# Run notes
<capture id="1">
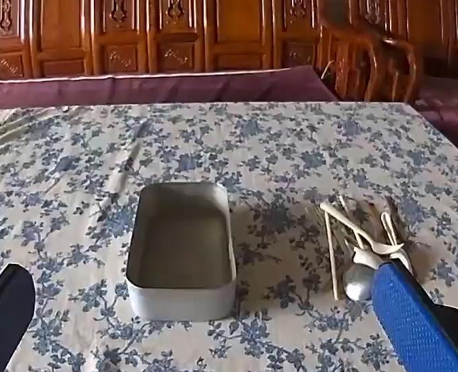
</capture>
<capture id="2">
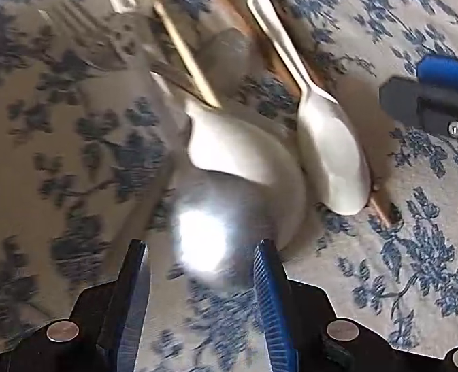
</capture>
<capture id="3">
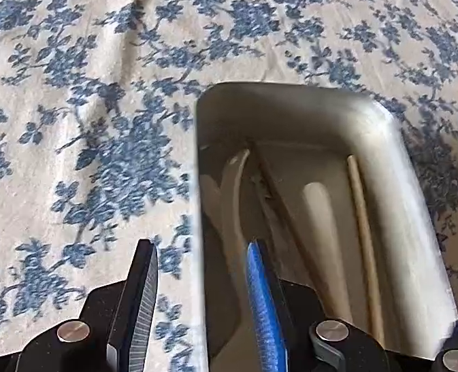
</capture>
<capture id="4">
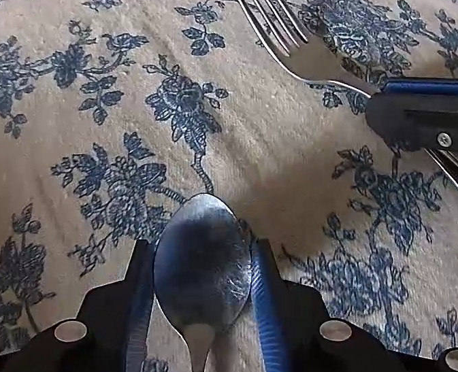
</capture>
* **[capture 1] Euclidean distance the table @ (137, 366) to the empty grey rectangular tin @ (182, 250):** 0.19 meters
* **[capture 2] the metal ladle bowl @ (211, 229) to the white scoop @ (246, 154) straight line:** 0.03 meters
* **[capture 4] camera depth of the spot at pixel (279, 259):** 0.14 meters
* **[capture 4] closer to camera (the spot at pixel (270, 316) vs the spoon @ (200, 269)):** The spot at pixel (270, 316)
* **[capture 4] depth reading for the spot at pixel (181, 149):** 0.15 meters
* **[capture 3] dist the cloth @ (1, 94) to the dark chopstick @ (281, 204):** 0.22 meters
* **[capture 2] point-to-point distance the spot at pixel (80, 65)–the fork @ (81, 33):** 0.03 meters
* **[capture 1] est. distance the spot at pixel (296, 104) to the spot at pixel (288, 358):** 0.70 meters
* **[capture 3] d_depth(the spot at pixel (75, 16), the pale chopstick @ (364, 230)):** 0.08 meters
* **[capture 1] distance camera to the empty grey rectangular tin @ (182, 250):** 0.56 meters
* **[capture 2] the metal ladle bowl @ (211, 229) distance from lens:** 0.16 meters
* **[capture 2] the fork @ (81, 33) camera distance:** 0.22 meters
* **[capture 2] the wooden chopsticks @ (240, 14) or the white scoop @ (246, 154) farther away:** The wooden chopsticks
